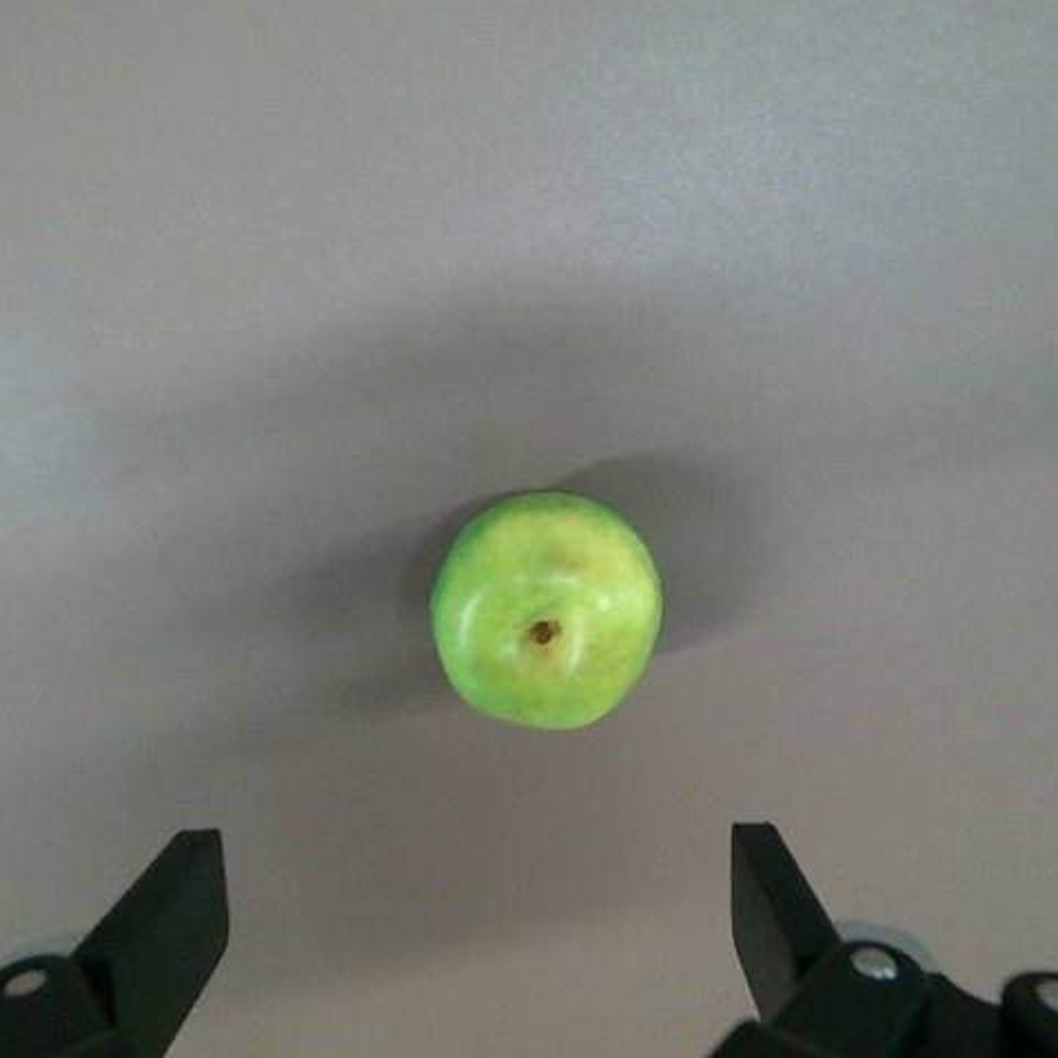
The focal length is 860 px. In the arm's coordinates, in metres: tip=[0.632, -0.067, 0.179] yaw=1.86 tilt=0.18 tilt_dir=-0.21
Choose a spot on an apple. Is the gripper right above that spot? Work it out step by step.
Apple: at (544, 606)
Going straight down, the gripper lands at: (531, 608)
Offset right in the image ≈ 0.004 m
Offset up in the image ≈ 0.001 m
Image right, in the arm's axes = (cos(yaw), sin(yaw)) = (cos(1.86), sin(1.86)) = (-0.285, 0.958)
Image up, in the arm's axes = (-sin(yaw), cos(yaw)) = (-0.958, -0.285)
Move = offset right × image right + offset up × image up = 0.004 × (-0.285, 0.958) + 0.001 × (-0.958, -0.285) = (-0.002, 0.004) m
New position = tip + move = (0.632, -0.067) + (-0.002, 0.004) = (0.630, -0.063) m
Length of the move = √((-0.002)² + 0.004²) = 0.004 m
Lined up (within 0.02 m)? 0.004 < 0.02, so yes
